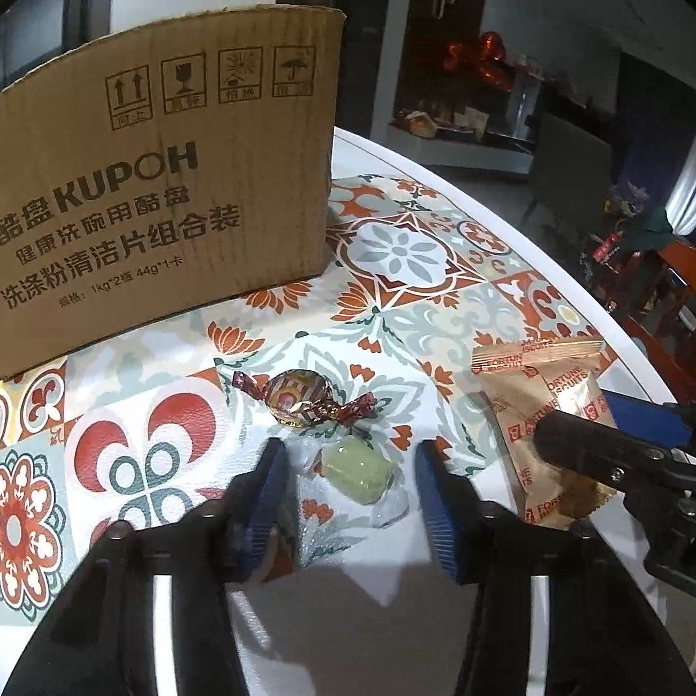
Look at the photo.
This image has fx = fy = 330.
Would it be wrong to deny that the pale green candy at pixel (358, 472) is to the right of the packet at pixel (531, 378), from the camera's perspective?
no
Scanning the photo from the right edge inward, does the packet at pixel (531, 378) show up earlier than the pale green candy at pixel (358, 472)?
yes
